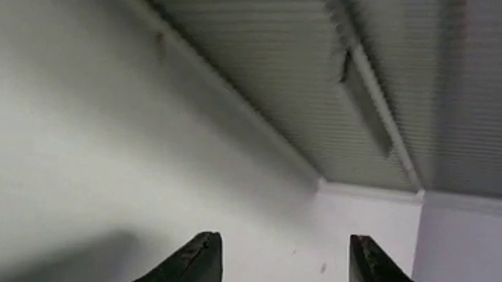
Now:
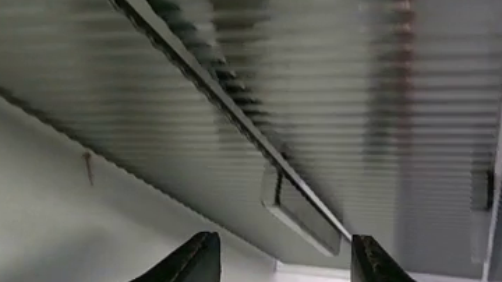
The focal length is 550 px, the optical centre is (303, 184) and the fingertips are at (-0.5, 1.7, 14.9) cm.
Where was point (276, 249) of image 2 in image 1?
[323, 161]
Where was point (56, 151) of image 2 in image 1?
[134, 24]
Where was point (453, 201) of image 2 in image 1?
out of view
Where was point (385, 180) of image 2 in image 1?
[445, 64]
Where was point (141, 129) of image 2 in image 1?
[217, 3]
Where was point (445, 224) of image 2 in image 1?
[494, 125]
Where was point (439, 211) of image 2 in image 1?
[490, 108]
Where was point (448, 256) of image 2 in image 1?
[492, 169]
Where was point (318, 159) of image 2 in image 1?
[384, 36]
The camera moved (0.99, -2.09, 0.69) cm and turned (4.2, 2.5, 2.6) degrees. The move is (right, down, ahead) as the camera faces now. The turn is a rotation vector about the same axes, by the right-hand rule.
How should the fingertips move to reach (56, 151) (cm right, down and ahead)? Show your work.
In image 1: (134, 24)
Lens distortion: small
Without the rotation = (134, 24) rotated by (-4.2, -2.5, -2.6) degrees = (104, 73)
Shift in y = 73 - 151 = -78 px
Pixels from centre = 73 - 184 = -111 px
Depth = (focal length · move down - pixels from centre · move ahead) / shift = (550 · (-2.09) - (-111) · 0.69) / (-78) = (-1149.5 - (-76.59)) / (-78) = -1072.91 / (-78) = 13.8 cm
Right of the camera = (x - centre x) · depth / focal length = (56 - 303) · 13.8 / 550 = -6.2 cm
Down from the camera = (y - centre y) · depth / focal length = (151 - 184) · 13.8 / 550 = -0.8 cm
Offset = (right, down, depth) - fingertips = (-6.2, -0.8, 13.8) - (-0.5, 1.7, 14.9) = (-5.7, -2.5, -1.1) cm
Between the fingers? no
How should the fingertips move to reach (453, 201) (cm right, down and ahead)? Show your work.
In image 1: out of view, so can't triangulate
Depth ≈ 15.5 cm
Right of the camera = (x - centre x) · depth / focal length = (453 - 303) · 15.5 / 550 = 4.2 cm
Down from the camera = (y - centre y) · depth / focal length = (201 - 184) · 15.5 / 550 = 0.5 cm
Offset = (right, down, depth) - fingertips = (4.2, 0.5, 15.5) - (-0.5, 1.7, 14.9) = (4.7, -1.2, 0.6) cm
Between the fingers? maybe
